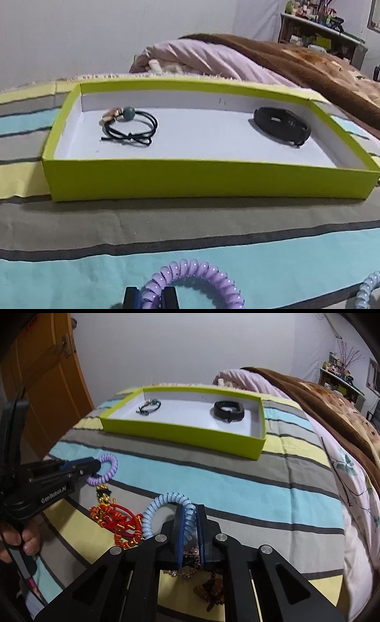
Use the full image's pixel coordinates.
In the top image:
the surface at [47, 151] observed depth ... 6.2 inches
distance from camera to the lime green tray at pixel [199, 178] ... 6.8 inches
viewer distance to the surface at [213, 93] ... 12.1 inches
